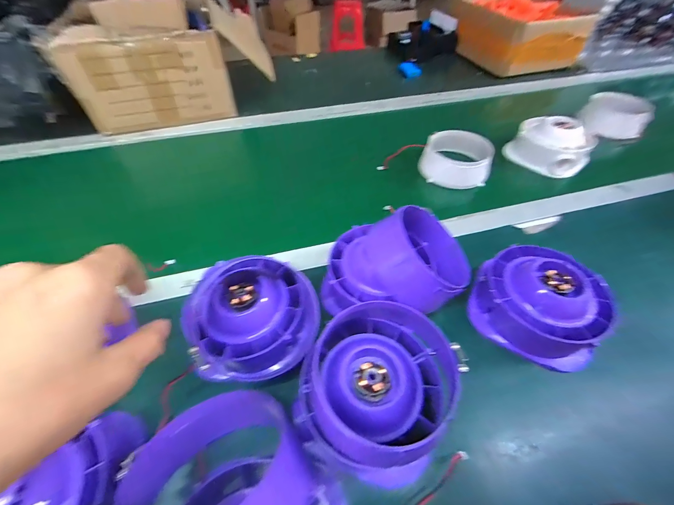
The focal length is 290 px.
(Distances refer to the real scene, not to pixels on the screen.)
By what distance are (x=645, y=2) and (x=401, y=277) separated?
4.841 ft

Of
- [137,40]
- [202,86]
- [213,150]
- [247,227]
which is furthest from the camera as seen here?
[247,227]

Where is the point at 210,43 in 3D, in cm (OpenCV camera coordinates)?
(-25.4, -42.1, 57.6)

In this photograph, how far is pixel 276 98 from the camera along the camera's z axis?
3.097 ft

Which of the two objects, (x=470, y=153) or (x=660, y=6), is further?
(x=660, y=6)

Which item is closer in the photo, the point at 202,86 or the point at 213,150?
the point at 202,86

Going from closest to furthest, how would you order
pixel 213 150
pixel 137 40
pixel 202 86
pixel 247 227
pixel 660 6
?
1. pixel 137 40
2. pixel 202 86
3. pixel 213 150
4. pixel 247 227
5. pixel 660 6

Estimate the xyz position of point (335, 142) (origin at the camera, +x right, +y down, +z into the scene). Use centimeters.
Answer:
(-0.4, -27.1, 70.4)

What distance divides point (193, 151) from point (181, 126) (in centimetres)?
6.0

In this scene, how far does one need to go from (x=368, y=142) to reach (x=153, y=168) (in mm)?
509

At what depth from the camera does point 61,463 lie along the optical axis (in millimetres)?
221

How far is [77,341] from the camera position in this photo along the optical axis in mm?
121

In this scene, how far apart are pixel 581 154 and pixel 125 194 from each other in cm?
94.8

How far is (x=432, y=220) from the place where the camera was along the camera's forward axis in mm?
367

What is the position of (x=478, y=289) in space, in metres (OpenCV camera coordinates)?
(0.178, 0.047, 0.361)

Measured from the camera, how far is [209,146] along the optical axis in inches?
28.02

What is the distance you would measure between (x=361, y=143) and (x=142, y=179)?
1.691ft

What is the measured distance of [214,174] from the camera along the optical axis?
0.740 metres

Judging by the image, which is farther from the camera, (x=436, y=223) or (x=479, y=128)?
(x=479, y=128)

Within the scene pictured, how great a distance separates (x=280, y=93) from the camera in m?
0.936

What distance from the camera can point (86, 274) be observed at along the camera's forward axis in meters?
0.136

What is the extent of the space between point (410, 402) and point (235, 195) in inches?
26.91

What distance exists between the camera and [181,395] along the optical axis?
31.1 cm
